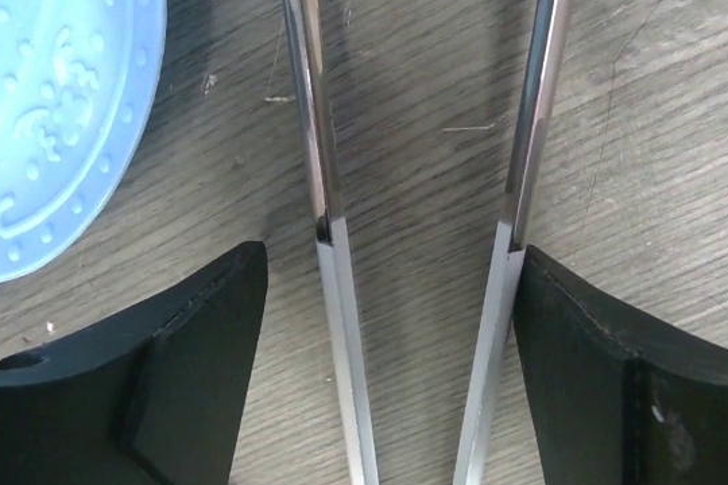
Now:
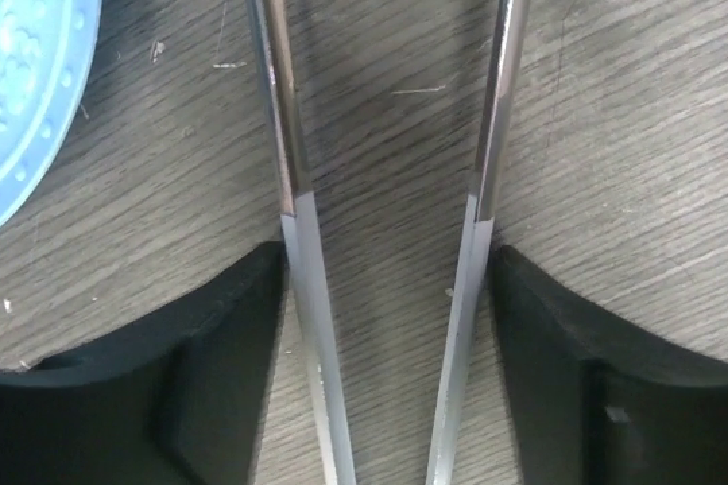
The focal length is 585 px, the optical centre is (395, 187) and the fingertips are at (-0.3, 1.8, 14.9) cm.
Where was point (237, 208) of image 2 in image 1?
[284, 238]
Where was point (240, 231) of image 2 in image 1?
[286, 260]
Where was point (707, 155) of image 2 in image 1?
out of view
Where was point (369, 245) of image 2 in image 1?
[413, 278]
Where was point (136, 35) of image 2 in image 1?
[189, 67]
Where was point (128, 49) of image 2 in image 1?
[180, 80]
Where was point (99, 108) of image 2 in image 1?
[148, 138]
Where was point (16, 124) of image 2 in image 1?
[71, 155]
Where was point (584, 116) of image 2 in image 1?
[631, 157]
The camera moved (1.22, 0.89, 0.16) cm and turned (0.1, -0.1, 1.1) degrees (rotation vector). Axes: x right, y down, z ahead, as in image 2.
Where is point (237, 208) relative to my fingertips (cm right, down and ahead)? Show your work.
Match in image 1: (284, 238)
Lens distortion: small
With the camera's turn undone = (284, 238) rotated by (-0.1, 0.1, -1.1) degrees = (286, 241)
Disparity in x = 286 − 237 = 49 px
Pixels from centre = 286 − 395 = -109 px
Depth = (focal length × move right − pixels from centre × move ahead) / disparity = (585 × 1.22 − (-109) × 0.16) / 49 = (713.7 − (-17.44)) / 49 = 731.14 / 49 = 14.9 cm
Right of the camera = (x − centre x) × depth / focal length = (237 − 395) × 14.9 / 585 = -4.0 cm
Down from the camera = (y − centre y) × depth / focal length = (208 − 187) × 14.9 / 585 = 0.5 cm
From the fingertips = (right, down, depth) − fingertips = (-4.0, 0.5, 14.9) − (-0.3, 1.8, 14.9) = (-3.7, -1.3, 0.0) cm
If I closed now, would that point be between the fingertips? maybe
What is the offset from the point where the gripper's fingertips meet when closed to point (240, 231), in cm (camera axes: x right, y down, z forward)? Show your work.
Match in image 1: (286, 260)
Lens distortion: small
With the camera's turn undone = (286, 260) rotated by (-0.1, 0.1, -1.1) degrees = (288, 263)
Disparity in x = 288 − 240 = 48 px
Pixels from centre = 288 − 395 = -107 px
Depth = (focal length × move right − pixels from centre × move ahead) / disparity = (585 × 1.22 − (-107) × 0.16) / 48 = (713.7 − (-17.12)) / 48 = 730.82 / 48 = 15.2 cm
Right of the camera = (x − centre x) × depth / focal length = (240 − 395) × 15.2 / 585 = -4.0 cm
Down from the camera = (y − centre y) × depth / focal length = (231 − 187) × 15.2 / 585 = 1.1 cm
From the fingertips = (right, down, depth) − fingertips = (-4.0, 1.1, 15.2) − (-0.3, 1.8, 14.9) = (-3.7, -0.7, 0.3) cm
If I closed now, would that point be between the fingertips? maybe
